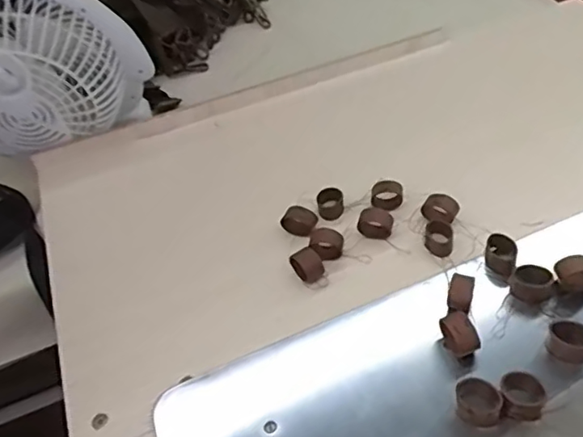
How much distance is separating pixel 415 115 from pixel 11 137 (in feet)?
1.533

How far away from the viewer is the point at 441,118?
654 mm

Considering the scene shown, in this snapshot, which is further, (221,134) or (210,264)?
(221,134)

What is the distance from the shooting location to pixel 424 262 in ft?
1.681

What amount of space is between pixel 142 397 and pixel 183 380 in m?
0.033

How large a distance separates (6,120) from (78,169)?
9.1cm

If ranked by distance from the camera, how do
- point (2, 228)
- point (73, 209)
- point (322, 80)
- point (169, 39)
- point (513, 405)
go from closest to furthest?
point (513, 405) → point (73, 209) → point (2, 228) → point (322, 80) → point (169, 39)

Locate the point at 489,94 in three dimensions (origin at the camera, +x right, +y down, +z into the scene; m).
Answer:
(0.241, -0.150, 0.686)

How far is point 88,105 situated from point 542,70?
1.839 ft

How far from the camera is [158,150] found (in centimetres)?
69.5

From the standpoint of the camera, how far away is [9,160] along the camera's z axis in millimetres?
735

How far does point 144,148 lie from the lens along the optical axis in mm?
700

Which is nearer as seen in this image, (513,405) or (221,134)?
(513,405)

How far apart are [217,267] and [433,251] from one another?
200mm

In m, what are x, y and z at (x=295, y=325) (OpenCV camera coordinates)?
(0.004, 0.090, 0.486)

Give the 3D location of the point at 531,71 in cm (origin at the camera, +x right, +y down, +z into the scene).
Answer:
(30.8, -18.9, 72.0)

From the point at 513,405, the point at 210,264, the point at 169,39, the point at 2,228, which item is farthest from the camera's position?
the point at 169,39

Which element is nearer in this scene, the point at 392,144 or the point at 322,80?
the point at 392,144

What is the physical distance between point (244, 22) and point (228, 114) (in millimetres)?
359

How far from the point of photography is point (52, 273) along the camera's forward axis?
1.832 feet

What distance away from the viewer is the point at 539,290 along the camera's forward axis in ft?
1.463

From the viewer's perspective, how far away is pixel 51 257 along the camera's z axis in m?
0.571

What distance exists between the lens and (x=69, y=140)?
0.704 metres
